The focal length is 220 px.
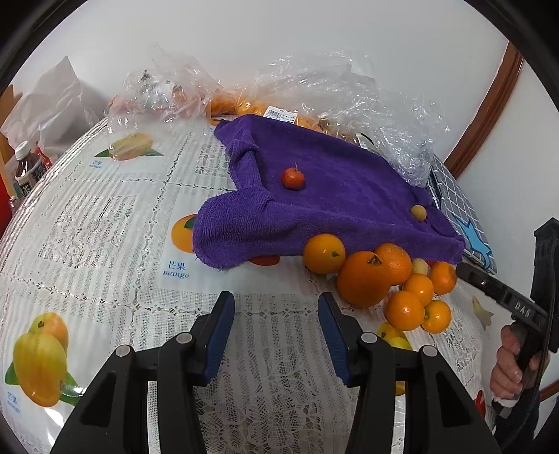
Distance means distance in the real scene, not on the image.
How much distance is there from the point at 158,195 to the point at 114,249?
6.4 cm

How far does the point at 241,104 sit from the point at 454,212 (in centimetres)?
51.5

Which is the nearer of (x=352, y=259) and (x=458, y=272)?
(x=352, y=259)

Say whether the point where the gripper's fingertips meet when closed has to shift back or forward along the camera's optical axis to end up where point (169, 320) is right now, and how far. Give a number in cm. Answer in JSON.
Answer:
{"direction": "back", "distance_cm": 2.5}

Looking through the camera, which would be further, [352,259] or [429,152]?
[429,152]

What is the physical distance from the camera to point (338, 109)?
373 millimetres

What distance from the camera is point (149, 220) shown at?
0.469ft

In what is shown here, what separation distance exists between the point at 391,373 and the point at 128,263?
5.99 inches

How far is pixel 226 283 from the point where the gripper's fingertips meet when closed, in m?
0.033

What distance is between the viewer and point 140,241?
0.426 ft

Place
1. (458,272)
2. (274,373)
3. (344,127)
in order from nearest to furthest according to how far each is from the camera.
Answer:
(274,373), (458,272), (344,127)

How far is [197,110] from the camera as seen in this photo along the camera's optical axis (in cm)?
26.8

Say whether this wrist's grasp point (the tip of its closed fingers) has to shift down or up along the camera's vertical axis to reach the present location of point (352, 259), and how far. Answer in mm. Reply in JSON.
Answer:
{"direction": "up", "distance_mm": 22}

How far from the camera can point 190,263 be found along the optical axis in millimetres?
132

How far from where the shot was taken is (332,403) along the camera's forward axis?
0.319 ft

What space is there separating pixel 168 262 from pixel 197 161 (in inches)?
5.29

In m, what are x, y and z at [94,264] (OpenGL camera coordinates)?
(-0.122, -0.015, -0.105)

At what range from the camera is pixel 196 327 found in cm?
8.3

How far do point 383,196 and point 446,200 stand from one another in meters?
0.254

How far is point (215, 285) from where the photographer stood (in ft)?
0.425

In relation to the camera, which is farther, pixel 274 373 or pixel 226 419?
pixel 274 373

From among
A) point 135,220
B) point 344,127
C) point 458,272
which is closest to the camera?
point 135,220

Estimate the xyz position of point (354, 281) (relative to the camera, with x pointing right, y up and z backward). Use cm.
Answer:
(5.3, -2.7, -14.0)

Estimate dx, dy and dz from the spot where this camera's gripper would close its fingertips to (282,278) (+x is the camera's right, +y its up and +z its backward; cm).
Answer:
(0.4, 0.9, -2.0)

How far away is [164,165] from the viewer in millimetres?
191

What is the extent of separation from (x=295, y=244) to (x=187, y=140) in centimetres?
19.9

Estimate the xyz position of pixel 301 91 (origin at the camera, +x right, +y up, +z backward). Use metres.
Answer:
(0.049, 0.304, -0.355)
